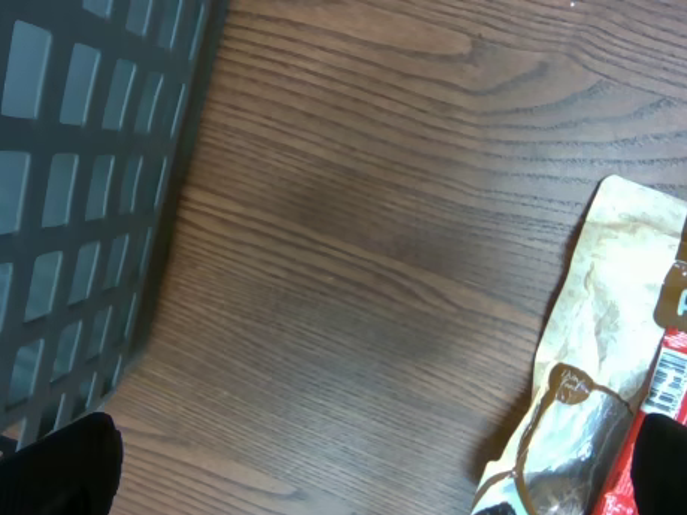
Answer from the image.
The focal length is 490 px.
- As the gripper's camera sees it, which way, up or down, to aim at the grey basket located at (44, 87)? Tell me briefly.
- Up.
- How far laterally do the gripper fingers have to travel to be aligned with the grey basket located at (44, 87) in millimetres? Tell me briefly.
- From here, 93 mm to the left.
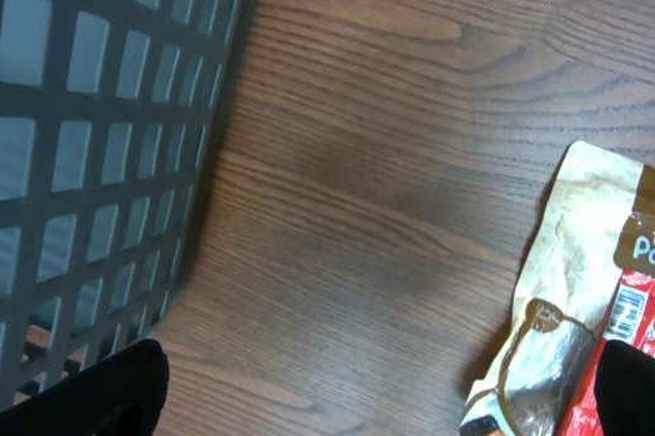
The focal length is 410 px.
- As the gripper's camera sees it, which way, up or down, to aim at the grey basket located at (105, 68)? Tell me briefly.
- Up.
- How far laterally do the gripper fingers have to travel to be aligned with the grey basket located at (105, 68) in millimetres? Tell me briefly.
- From here, 93 mm to the left.
